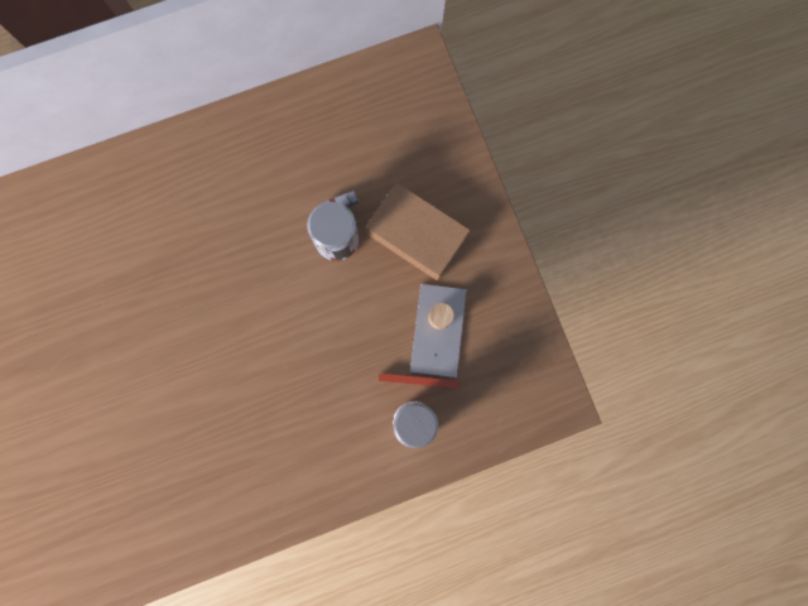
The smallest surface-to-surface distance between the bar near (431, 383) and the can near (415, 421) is 3 centimetres.
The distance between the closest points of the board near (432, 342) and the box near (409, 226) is 1 centimetre.
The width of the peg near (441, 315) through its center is 4 centimetres.
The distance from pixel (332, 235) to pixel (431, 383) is 29 centimetres.
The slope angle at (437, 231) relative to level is 0°.
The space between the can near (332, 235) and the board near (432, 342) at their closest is 12 centimetres.
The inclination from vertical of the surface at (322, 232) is 90°.
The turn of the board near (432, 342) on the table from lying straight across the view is 83°.
